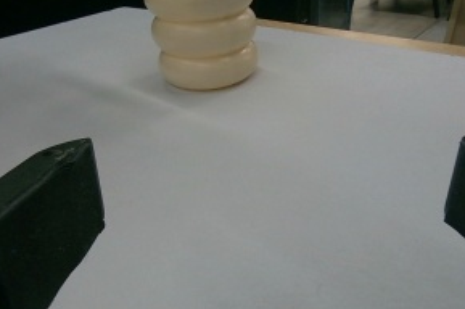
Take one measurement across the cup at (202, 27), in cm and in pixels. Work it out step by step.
Actual size ~ 9.7 cm
Endpoints: (151, 30), (256, 25)
Size in pixels = sqrt((256 - 151)**2 + (30 - 25)**2) = 105 px
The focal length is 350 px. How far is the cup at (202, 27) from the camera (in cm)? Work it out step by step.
Depth = focal length * actual size / size in pixels = 350 * 9.7 / 105 = 32.3 cm
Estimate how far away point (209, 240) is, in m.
0.18
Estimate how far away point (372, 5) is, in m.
3.48
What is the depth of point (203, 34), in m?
0.31
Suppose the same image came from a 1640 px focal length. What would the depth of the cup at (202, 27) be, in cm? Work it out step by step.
Depth = focal length * actual size / size in pixels = 1640 * 9.7 / 105 = 151.5 cm
